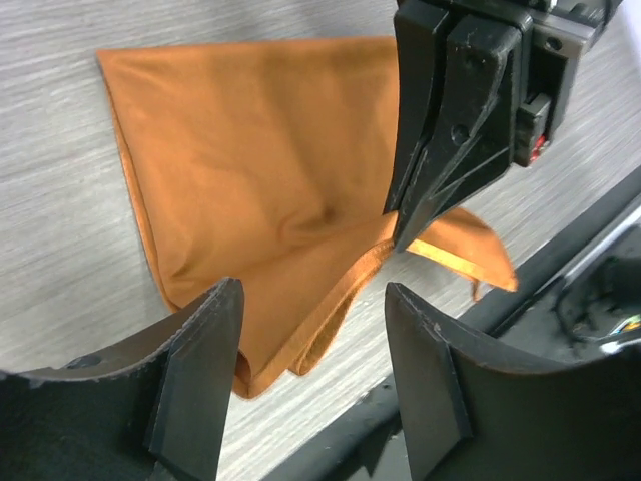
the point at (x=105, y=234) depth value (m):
0.224
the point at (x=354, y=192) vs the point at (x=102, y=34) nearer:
point at (x=102, y=34)
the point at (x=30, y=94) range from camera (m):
0.215
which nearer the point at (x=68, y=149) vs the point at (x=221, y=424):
point at (x=221, y=424)
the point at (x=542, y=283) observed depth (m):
0.397
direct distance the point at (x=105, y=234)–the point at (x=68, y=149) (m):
0.052
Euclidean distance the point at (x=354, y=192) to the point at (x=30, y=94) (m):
0.209
